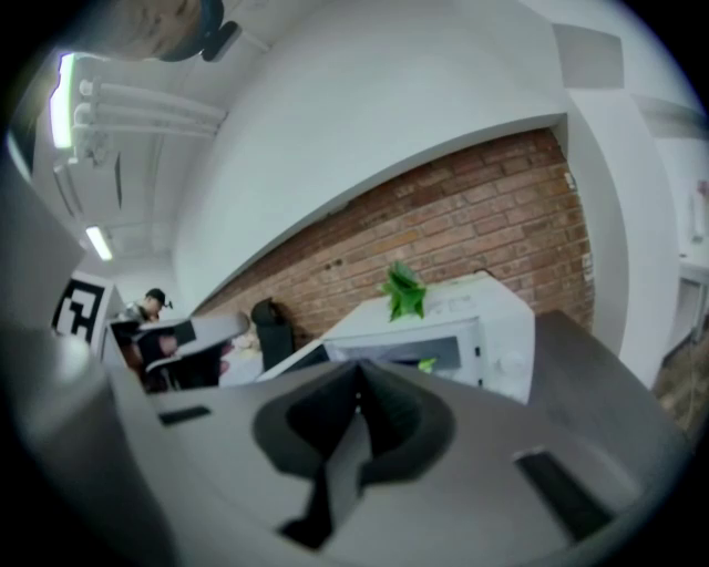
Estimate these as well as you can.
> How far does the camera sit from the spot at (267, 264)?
Looks like 41.0 in.
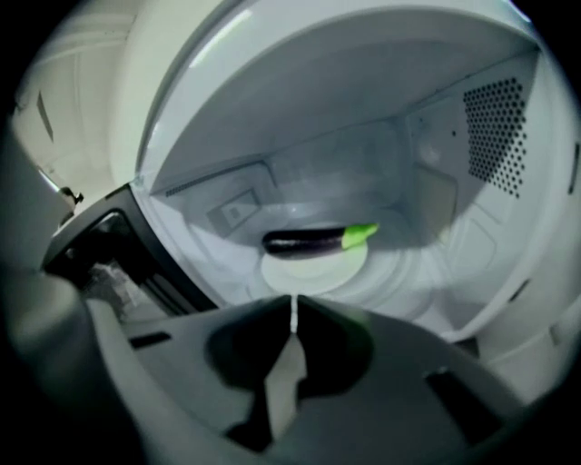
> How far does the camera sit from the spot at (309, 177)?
Looks like 11.5 in.
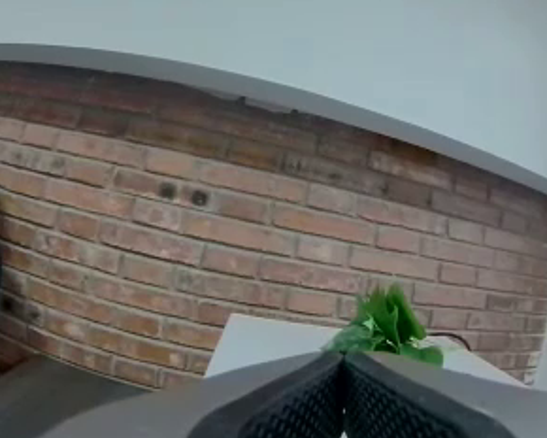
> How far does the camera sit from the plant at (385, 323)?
Looks like 12.3 in.
